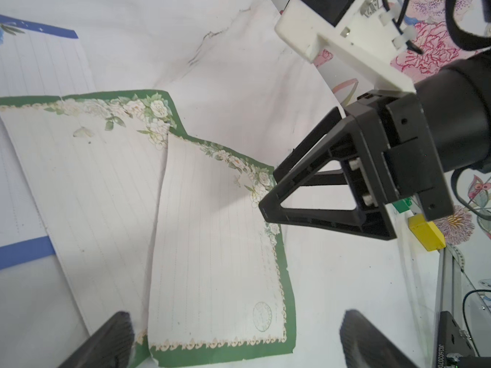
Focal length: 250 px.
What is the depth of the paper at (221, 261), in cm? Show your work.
Real size ≈ 16.9 cm
Edge pixels: (221, 146), (221, 361)
Size in the image = 361 - 146 = 215 px
Depth = focal length × real size / size in the image = 250 × 16.9 / 215 = 19.7 cm
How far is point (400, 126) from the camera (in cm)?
11.5
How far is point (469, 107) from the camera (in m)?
0.123
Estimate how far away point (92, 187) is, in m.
0.160
